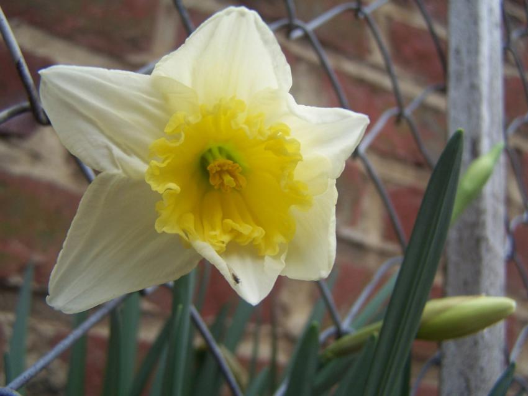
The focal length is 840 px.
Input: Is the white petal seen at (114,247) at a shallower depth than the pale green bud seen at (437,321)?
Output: Yes.
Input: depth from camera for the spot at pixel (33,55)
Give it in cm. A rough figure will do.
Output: 39 cm.
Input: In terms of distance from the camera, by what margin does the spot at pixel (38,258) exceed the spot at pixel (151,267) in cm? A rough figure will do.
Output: 16 cm.
